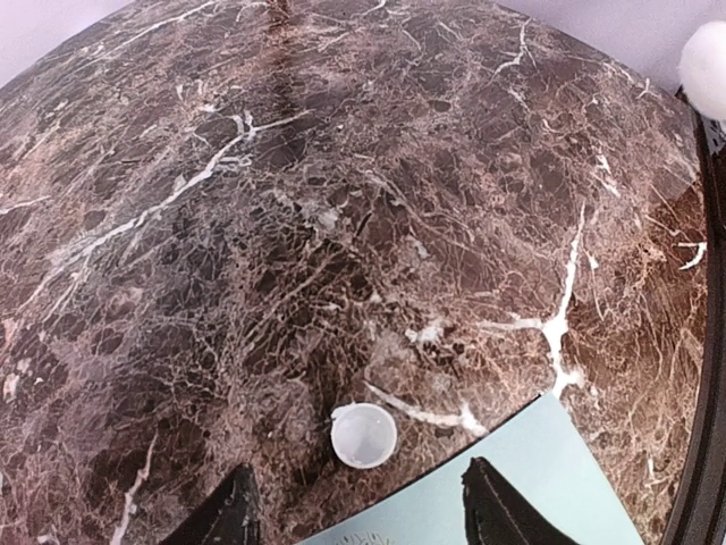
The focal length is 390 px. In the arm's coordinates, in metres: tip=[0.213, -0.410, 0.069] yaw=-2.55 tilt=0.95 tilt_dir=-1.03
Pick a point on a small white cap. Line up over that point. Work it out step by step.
Small white cap: pixel (364, 434)
Going straight down, the gripper lands at: (352, 481)
Error right in the image ≈ 0.005 m
Error up in the image ≈ 0.020 m
Image right, in the arm's axes = (cos(yaw), sin(yaw)) = (cos(-2.55), sin(-2.55)) = (-0.830, -0.558)
Image up, in the arm's axes = (-sin(yaw), cos(yaw)) = (0.558, -0.830)
Move = error right × image right + error up × image up = 0.005 × (-0.830, -0.558) + 0.020 × (0.558, -0.830) = (0.007, -0.019) m
New position = tip + move = (0.213, -0.410) + (0.007, -0.019) = (0.220, -0.429) m
Length of the move = √(0.007² + (-0.019)²) = 0.02025 m
Already lined up (within 0.02 m)? 0.02025 ≥ 0.02, so no
